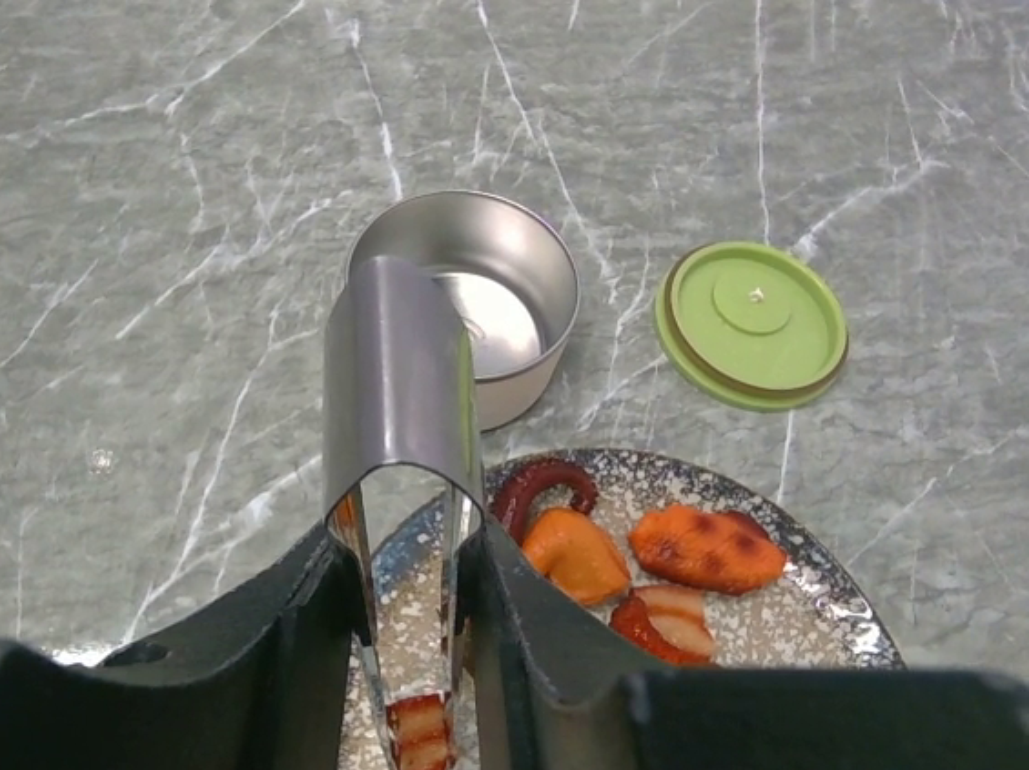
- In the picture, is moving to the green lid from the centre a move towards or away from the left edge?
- away from
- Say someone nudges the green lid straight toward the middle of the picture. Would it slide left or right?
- left
